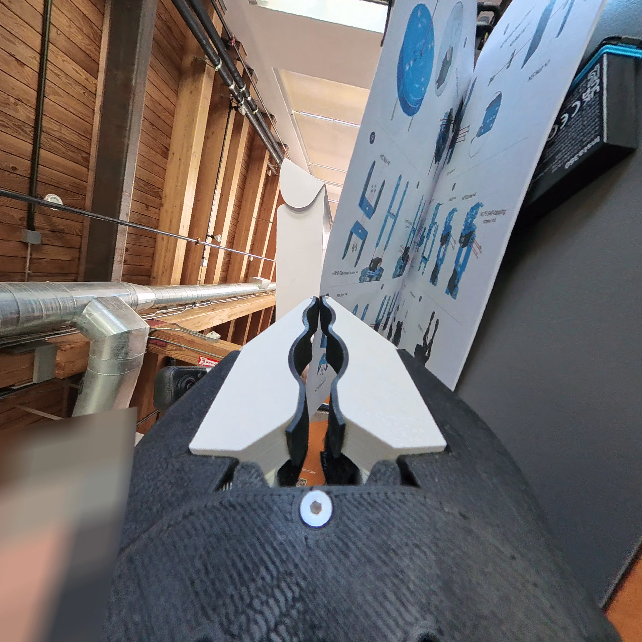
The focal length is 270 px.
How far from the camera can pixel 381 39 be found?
321.3cm

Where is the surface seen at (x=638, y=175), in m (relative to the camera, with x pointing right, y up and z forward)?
(0.089, 0.041, 0.075)

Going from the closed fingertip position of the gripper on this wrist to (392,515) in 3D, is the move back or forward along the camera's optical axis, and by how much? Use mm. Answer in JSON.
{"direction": "back", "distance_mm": 104}

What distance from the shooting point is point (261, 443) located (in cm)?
6.6

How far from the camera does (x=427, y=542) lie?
0.05m

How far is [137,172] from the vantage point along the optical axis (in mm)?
3138

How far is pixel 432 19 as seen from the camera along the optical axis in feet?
0.42

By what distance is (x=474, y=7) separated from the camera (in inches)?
6.09

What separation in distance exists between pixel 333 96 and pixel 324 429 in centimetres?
589.1

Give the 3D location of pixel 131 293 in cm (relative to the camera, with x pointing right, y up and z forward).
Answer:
(-186.1, 27.4, 264.2)

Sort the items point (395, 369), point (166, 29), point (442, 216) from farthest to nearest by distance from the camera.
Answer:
point (166, 29) → point (442, 216) → point (395, 369)

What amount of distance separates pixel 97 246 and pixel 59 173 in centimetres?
64.8

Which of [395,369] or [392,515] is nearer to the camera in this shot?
[392,515]

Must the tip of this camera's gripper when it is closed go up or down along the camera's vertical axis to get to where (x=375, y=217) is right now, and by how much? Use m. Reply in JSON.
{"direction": "up", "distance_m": 0.046}

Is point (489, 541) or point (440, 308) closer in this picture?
point (489, 541)

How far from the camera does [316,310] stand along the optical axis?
0.13 m

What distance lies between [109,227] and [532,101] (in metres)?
3.44

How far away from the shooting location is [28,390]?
2593mm

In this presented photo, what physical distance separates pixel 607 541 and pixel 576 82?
140 millimetres

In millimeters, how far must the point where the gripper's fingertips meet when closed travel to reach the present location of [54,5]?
3642

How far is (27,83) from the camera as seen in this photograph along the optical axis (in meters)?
2.01

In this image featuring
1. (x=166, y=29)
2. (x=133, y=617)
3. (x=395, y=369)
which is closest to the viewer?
(x=133, y=617)

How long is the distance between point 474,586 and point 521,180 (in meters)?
0.13

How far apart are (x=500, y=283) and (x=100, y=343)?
9.087ft

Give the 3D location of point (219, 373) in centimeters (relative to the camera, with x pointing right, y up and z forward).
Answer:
(-3.2, -1.7, 8.6)

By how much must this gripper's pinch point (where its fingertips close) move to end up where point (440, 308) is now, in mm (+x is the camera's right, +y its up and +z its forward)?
(71, -6, 3)
